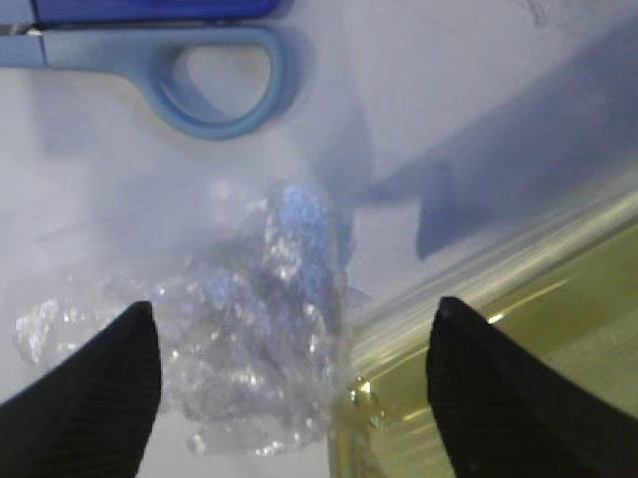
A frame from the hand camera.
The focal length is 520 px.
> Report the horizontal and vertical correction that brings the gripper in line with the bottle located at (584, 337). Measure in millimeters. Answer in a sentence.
Shift 88 millimetres to the right and 29 millimetres down.
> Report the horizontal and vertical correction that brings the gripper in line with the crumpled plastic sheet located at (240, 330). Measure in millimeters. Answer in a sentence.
Shift 15 millimetres to the left and 27 millimetres down.
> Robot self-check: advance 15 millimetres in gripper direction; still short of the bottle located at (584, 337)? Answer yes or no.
yes
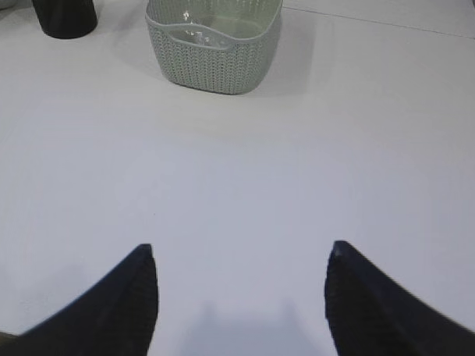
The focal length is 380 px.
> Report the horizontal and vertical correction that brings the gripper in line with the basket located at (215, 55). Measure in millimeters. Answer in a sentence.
Shift 22 millimetres to the left and 12 millimetres up.
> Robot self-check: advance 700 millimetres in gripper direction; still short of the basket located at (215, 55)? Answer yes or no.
no
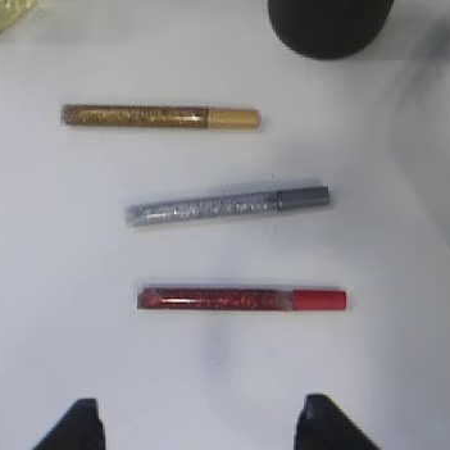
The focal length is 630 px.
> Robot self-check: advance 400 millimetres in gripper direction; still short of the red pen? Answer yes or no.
no
